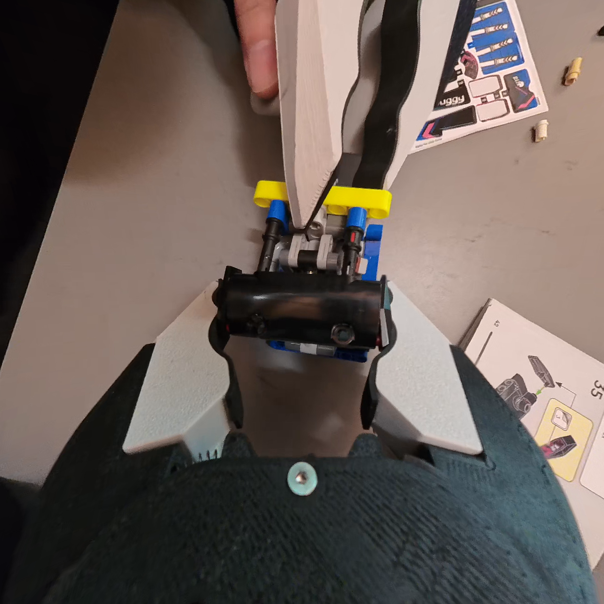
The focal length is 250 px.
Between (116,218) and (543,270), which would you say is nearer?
(543,270)

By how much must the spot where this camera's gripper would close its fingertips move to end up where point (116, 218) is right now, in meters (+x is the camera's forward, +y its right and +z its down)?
(0.019, -0.125, -0.042)

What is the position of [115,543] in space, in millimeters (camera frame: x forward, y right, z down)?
(42, -31, 40)

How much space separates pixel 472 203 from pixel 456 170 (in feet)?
0.072

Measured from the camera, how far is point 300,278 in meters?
0.095

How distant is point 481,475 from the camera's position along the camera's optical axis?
0.054 meters

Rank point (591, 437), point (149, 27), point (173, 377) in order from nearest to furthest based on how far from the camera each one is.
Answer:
1. point (173, 377)
2. point (591, 437)
3. point (149, 27)

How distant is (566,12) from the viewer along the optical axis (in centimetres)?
14.9

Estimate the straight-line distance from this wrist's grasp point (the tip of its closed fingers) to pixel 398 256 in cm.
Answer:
6.1

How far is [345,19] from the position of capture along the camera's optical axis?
7.3 cm

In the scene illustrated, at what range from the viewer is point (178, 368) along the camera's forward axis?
78mm

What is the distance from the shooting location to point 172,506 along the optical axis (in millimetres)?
46

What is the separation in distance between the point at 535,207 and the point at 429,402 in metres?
0.155

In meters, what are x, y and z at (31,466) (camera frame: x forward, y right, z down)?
(0.172, -0.183, 0.111)

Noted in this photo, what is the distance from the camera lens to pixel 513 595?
0.122 ft

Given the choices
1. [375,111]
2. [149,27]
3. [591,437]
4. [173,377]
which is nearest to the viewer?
[173,377]

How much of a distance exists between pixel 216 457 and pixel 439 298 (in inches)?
5.61

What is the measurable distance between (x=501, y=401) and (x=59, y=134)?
285 mm

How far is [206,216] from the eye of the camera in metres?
0.166

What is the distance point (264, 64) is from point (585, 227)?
0.625 feet

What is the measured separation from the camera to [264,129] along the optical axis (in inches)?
6.46

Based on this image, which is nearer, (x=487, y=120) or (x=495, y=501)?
(x=495, y=501)

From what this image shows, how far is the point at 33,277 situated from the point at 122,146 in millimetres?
109

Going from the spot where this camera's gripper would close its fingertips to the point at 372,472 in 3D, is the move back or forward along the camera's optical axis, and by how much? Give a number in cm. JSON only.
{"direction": "back", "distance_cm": 10.2}

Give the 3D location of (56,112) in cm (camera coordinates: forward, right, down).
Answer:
(17.2, -16.7, -12.9)

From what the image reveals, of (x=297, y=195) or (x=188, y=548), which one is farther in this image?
(x=297, y=195)

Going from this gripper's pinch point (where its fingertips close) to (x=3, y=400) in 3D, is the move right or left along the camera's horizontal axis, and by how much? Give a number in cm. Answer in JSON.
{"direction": "left", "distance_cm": 20.6}
